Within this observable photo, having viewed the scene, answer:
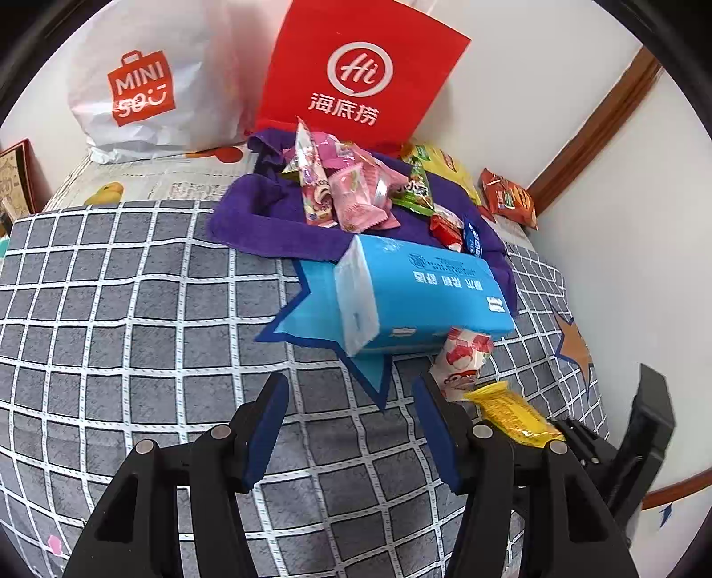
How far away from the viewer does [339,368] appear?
207mm

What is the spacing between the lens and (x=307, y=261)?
248mm

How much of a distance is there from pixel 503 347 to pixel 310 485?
26.2 centimetres

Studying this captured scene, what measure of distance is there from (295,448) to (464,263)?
8.35 inches

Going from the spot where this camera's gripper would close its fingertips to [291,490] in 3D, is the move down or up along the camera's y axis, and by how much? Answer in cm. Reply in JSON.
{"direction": "down", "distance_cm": 8.0}

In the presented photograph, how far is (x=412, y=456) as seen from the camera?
186mm

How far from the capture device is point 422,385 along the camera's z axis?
0.105 m

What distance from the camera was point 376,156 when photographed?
36.1 cm

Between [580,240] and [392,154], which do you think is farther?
[580,240]

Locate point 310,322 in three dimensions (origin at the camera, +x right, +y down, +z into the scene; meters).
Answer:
(-0.033, 0.011, 0.218)

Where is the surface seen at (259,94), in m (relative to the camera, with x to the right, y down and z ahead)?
(-0.140, -0.327, 0.306)

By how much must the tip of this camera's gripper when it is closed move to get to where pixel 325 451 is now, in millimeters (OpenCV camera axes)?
(-17, 62, 38)

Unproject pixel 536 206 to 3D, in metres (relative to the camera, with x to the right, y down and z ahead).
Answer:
(0.514, -0.285, 0.591)

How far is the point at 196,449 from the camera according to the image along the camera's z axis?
0.063 m

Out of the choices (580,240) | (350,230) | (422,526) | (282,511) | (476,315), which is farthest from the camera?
(580,240)

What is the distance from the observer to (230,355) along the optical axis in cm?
18.0

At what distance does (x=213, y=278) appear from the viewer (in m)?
0.206

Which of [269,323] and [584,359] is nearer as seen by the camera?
[269,323]

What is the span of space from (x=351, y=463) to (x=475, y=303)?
16.2cm

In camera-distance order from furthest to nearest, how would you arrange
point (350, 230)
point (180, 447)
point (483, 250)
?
1. point (483, 250)
2. point (350, 230)
3. point (180, 447)

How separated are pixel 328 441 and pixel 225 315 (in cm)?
12.0

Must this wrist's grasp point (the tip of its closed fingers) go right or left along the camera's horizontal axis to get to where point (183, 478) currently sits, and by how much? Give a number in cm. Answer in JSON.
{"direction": "left", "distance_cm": 5.1}

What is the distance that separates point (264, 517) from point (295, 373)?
0.345 ft

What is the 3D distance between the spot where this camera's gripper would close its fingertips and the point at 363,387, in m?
0.082

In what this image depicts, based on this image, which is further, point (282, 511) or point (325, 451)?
point (325, 451)

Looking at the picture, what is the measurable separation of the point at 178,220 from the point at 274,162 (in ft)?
0.452

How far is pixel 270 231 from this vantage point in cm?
21.2
